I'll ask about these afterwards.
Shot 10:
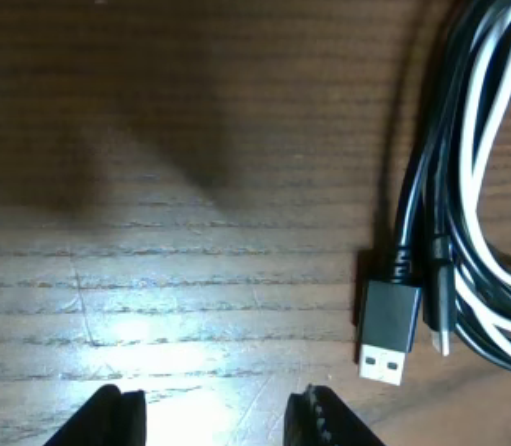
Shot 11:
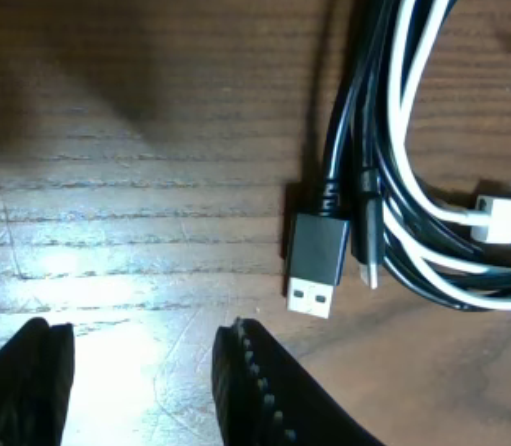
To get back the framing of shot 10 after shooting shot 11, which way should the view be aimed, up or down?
Up

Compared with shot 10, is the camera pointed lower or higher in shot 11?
Lower

